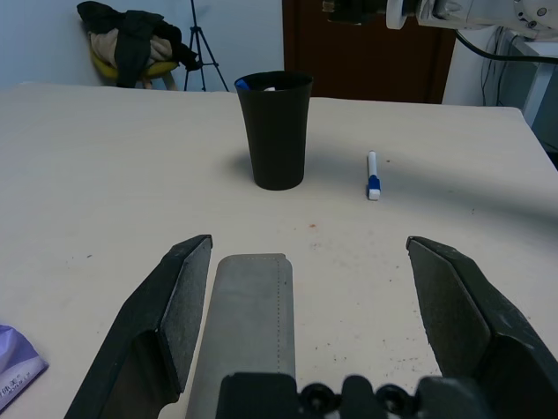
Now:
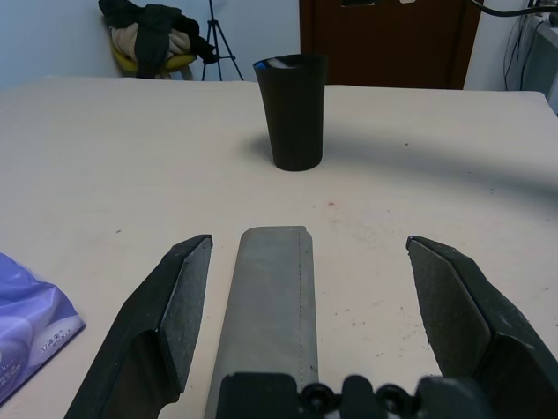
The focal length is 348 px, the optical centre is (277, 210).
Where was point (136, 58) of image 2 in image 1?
[116, 65]
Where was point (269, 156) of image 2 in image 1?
[250, 175]
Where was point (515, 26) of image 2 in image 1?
[491, 39]
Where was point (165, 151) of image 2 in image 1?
[142, 166]
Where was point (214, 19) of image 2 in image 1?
[197, 26]
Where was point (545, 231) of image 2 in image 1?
[525, 255]
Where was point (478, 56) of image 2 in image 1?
[457, 67]
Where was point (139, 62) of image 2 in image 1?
[119, 68]
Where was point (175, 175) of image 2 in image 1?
[152, 194]
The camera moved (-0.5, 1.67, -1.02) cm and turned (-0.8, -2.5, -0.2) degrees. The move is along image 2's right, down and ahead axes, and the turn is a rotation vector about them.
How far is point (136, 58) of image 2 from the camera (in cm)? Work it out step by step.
Same point in image 1: (116, 65)
Lens distortion: small
Corrected for the turn = (116, 65) rotated by (0.8, 2.5, 0.2) degrees = (134, 62)
Disparity in y = 62 - 58 = 4 px, too small to triangulate
Depth by eye ≈ 142.1 cm
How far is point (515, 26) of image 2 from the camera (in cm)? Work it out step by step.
Same point in image 1: (491, 39)
Lens distortion: small
Corrected for the turn = (491, 39) rotated by (0.8, 2.5, 0.2) degrees = (515, 29)
Disparity in y = 29 - 26 = 3 px, too small to triangulate
Depth by eye ≈ 163.0 cm
